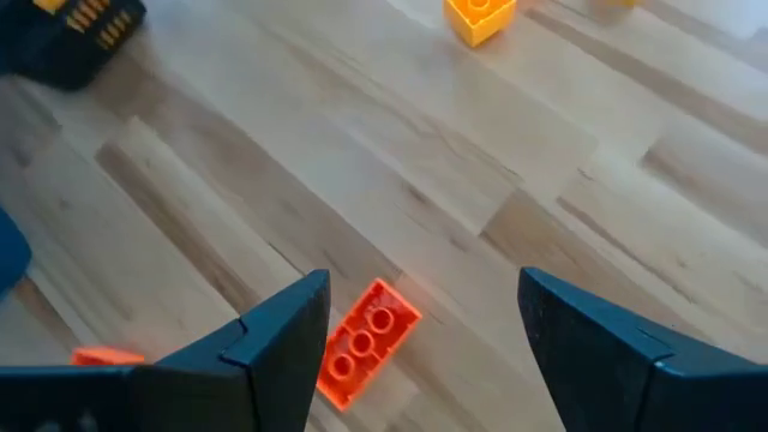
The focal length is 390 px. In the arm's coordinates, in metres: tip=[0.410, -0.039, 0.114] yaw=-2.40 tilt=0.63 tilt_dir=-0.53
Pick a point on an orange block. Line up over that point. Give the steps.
Orange block: at (365, 342)
Where the gripper would land: (454, 296)
Offset right in the picture ≈ -0.047 m
Offset up in the picture ≈ -0.025 m
Picture right, in the arm's axes = (cos(yaw), sin(yaw)) = (cos(-2.40), sin(-2.40)) = (-0.737, -0.675)
Picture up, in the arm's axes = (-sin(yaw), cos(yaw)) = (0.675, -0.737)
Move = offset right · picture right + offset up · picture up = -0.047 · (-0.737, -0.675) + (-0.025) · (0.675, -0.737) = (0.018, 0.050) m
Goal = tip + move = (0.410, -0.039) + (0.018, 0.050) = (0.428, 0.011) m
Length of the move = √(0.018² + 0.050²) = 0.053 m
Lined up before the move (within 0.02 m)? 0.053 ≥ 0.02, so no
